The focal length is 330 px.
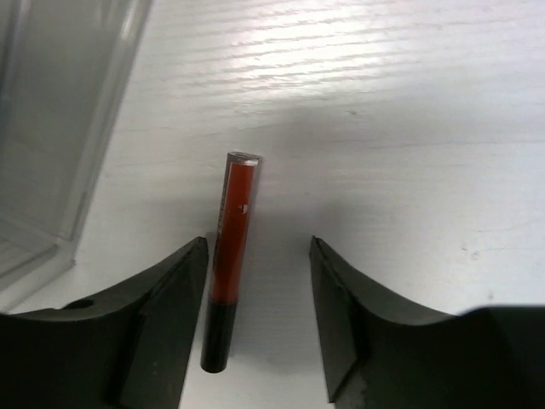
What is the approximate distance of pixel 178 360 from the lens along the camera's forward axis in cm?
10.2

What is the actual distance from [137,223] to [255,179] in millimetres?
58

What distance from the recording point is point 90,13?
0.13 metres

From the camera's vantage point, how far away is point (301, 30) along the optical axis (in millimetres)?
124

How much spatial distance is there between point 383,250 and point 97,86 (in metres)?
0.14

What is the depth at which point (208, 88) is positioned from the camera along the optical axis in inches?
5.18

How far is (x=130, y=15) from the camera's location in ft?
0.41

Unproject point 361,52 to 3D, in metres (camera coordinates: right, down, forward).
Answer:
(0.033, -0.059, 0.125)

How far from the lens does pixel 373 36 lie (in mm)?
123

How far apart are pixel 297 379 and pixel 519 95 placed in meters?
0.16

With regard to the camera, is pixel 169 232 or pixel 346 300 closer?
pixel 346 300

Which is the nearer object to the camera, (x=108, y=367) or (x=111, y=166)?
(x=108, y=367)

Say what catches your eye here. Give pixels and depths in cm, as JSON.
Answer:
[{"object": "black cap", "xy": [220, 336], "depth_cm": 15.4}]

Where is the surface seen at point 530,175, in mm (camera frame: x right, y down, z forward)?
(105, -14, 134)

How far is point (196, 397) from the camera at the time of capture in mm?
177

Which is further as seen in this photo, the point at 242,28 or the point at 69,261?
the point at 69,261

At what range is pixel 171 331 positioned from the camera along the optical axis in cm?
9.4

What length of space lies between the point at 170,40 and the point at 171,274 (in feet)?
0.29
